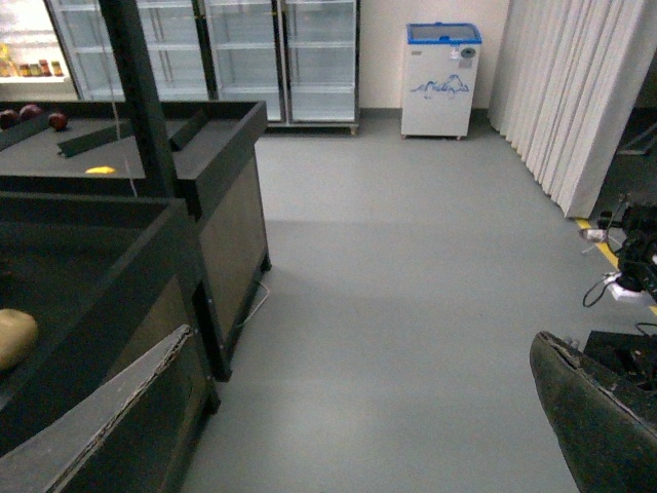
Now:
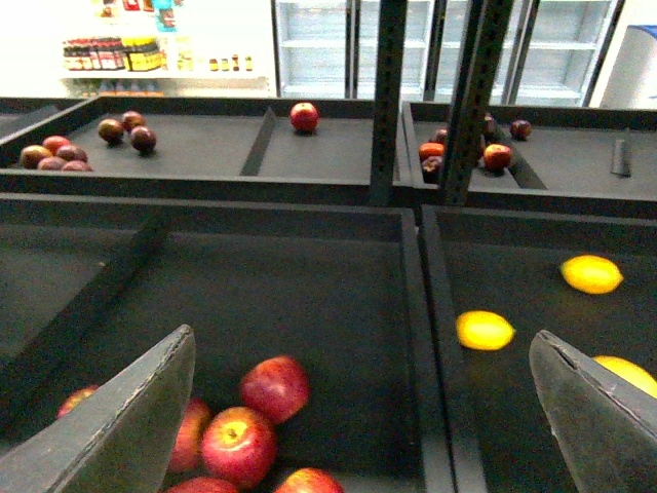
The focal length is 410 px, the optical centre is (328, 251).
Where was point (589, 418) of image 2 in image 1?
on the gripper
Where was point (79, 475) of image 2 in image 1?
on the gripper
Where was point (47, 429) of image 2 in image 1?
on the gripper
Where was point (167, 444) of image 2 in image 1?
on the gripper
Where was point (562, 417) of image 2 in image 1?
on the gripper
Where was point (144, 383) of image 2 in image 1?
on the gripper
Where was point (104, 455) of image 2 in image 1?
on the gripper
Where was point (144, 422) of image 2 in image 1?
on the gripper
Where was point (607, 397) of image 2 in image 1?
on the gripper
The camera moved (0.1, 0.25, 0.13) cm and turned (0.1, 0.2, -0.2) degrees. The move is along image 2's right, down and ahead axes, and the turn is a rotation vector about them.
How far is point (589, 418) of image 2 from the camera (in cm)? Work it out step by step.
Match in image 1: it moves with the camera, so can't triangulate
Depth by eye ≈ 8.0 cm
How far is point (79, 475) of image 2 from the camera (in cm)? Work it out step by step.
Match in image 1: it moves with the camera, so can't triangulate
Depth by eye ≈ 6.0 cm
